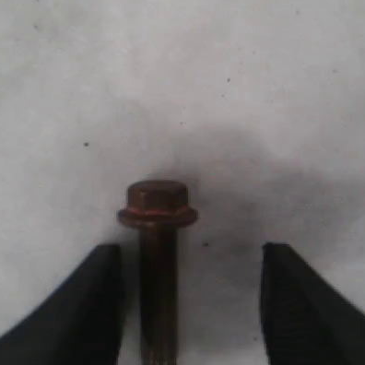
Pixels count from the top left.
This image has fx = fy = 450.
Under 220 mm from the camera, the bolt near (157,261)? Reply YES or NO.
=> YES
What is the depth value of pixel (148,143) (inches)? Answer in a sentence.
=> In camera coordinates, pixel (148,143) has a depth of 4.8 in.
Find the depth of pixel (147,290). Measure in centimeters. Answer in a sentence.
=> Pixel (147,290) has a depth from the camera of 11.7 cm.
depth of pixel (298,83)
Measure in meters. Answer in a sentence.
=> In camera coordinates, pixel (298,83) has a depth of 0.127 m.
